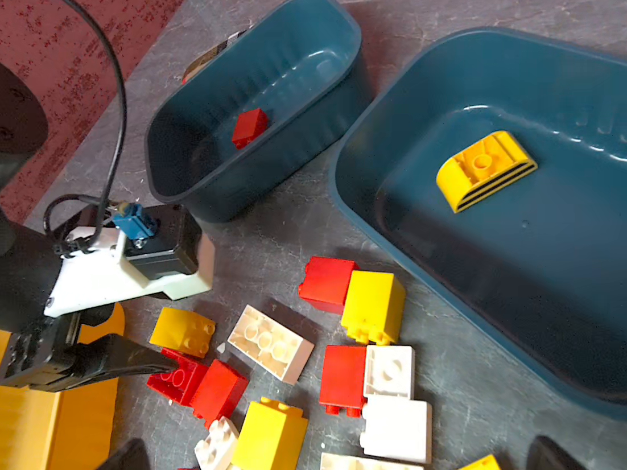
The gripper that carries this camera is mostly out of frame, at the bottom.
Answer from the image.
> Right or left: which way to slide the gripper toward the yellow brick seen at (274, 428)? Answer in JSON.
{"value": "left"}
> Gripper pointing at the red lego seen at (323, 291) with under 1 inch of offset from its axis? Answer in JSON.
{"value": false}
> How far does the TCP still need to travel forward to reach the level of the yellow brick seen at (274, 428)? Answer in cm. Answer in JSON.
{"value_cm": 11.3}
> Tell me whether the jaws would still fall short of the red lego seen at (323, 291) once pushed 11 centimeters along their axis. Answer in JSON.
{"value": true}
